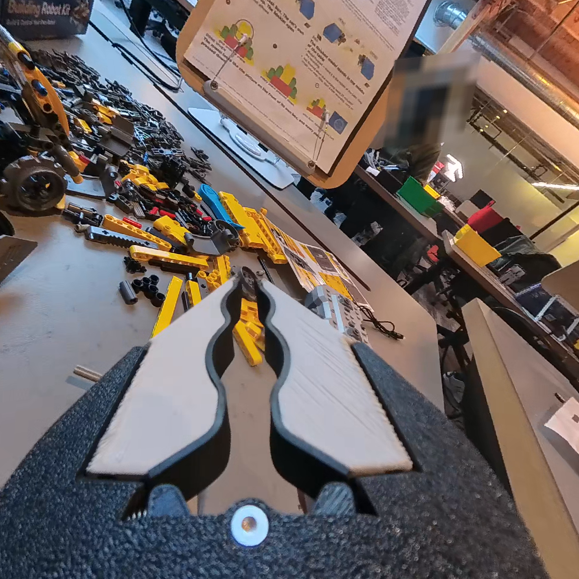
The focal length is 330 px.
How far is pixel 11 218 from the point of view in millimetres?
196

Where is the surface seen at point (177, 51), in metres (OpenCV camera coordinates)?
(-0.170, -0.348, 0.500)

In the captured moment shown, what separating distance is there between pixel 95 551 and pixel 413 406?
0.069 metres

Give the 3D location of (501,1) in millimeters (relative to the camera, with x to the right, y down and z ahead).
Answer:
(2834, -3899, 5239)

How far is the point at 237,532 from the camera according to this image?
0.048 metres

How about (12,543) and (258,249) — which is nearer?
(12,543)

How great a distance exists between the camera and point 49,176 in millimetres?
203

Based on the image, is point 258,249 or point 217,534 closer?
point 217,534

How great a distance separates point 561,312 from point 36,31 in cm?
210.6

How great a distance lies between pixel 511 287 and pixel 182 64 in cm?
212.5

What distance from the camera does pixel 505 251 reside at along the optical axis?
2639 mm

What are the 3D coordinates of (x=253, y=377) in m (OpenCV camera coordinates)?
(-0.029, 0.068, 0.240)

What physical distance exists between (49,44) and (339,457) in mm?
599

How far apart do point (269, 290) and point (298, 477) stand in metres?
0.069

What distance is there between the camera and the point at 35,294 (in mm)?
171

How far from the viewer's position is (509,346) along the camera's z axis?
1.695 feet

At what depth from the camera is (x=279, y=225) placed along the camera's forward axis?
1.666 ft

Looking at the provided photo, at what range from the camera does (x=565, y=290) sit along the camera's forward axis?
5.430 ft

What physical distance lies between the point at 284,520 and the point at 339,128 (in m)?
0.636

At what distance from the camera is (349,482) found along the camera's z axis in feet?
0.201
